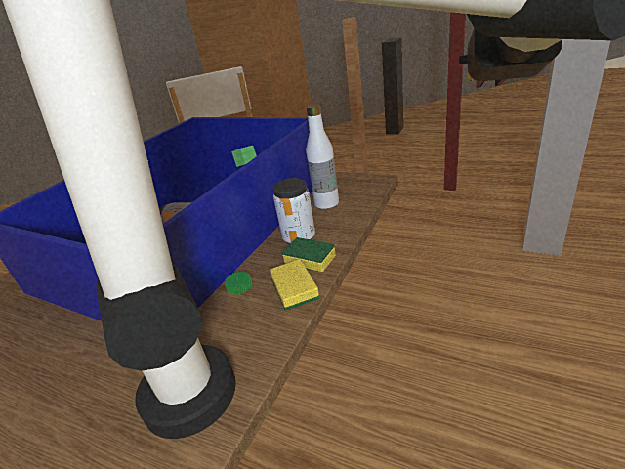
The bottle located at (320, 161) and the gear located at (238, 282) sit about 33.0 centimeters from each other.
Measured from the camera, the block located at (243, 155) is 100.1 centimeters away.
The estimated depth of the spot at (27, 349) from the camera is 68.1 centimeters.
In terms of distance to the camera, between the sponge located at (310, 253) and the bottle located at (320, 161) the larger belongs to the bottle.
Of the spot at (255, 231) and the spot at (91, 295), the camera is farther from the spot at (255, 231).
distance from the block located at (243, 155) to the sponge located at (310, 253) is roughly 37.9 centimeters
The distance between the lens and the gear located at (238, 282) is 72.4 centimeters.
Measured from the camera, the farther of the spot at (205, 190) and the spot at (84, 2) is the spot at (205, 190).
